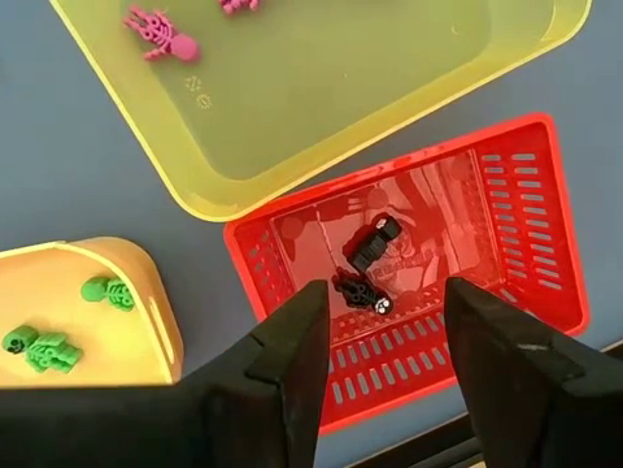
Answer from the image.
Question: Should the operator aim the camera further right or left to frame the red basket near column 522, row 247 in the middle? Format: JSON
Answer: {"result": "right"}

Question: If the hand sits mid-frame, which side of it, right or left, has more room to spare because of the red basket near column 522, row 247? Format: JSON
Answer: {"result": "left"}

